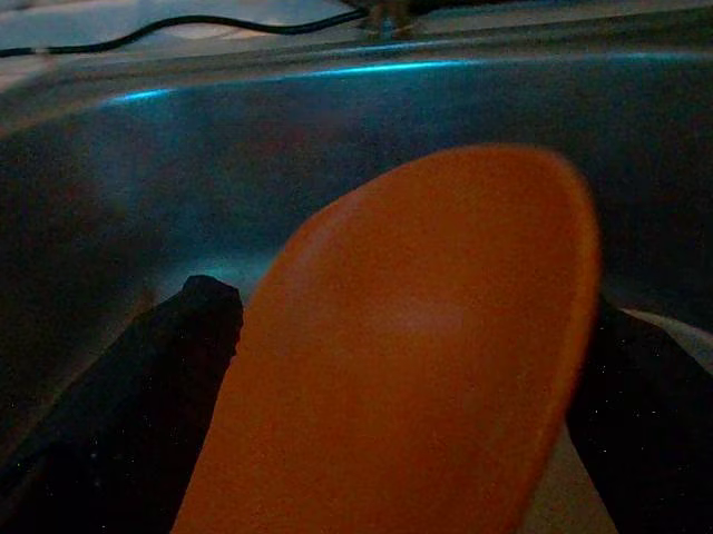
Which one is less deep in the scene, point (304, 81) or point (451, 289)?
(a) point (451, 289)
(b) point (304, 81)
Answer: (a)
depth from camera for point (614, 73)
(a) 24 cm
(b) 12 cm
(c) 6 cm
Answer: (a)
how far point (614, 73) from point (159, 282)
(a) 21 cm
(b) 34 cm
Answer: (b)
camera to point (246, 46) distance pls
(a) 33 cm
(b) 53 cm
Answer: (a)
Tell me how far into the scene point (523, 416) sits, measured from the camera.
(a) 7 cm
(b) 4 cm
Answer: (a)
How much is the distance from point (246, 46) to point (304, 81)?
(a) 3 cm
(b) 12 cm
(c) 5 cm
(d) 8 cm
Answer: (d)
